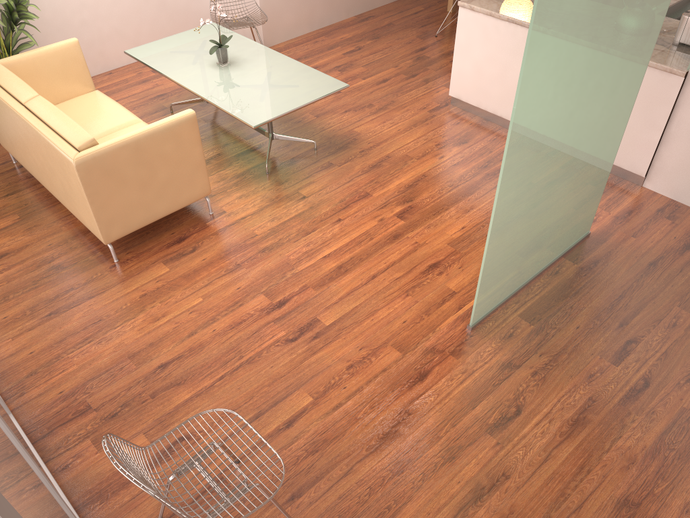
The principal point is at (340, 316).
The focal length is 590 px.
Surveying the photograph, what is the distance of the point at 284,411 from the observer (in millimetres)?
3186

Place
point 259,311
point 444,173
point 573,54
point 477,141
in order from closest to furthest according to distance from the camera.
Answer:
point 573,54
point 259,311
point 444,173
point 477,141

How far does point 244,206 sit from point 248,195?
15 centimetres

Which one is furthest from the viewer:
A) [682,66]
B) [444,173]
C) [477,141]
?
[477,141]

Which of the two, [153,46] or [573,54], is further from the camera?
[153,46]

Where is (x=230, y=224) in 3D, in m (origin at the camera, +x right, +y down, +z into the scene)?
(-0.81, -0.67, 4.34)

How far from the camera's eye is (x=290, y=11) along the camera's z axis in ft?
21.3

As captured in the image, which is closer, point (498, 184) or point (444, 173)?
point (498, 184)

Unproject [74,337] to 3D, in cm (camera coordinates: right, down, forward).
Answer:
(-161, 13, 359)

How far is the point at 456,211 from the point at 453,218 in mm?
97

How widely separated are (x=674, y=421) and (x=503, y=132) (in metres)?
3.01

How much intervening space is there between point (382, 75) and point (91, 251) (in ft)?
11.4

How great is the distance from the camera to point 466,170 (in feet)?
15.7

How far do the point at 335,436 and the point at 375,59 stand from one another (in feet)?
15.2

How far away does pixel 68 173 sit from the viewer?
3685 mm

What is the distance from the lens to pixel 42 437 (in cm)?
310

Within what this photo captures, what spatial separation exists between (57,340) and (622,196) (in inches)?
161

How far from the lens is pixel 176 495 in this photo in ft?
9.39

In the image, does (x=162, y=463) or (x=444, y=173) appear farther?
(x=444, y=173)

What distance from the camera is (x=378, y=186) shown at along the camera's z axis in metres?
4.65

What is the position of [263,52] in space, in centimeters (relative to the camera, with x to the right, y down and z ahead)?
(-66, -226, 509)

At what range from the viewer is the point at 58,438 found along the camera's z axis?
310 cm

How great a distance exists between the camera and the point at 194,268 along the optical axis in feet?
13.2
